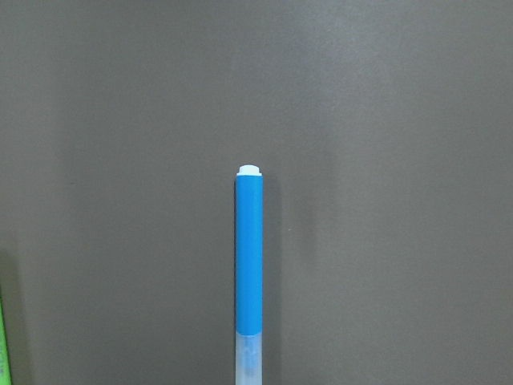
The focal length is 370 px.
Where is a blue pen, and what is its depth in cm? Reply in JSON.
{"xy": [250, 180], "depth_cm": 21.7}
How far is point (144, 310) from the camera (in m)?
0.23
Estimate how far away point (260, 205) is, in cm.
22.1
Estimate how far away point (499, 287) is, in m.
0.23
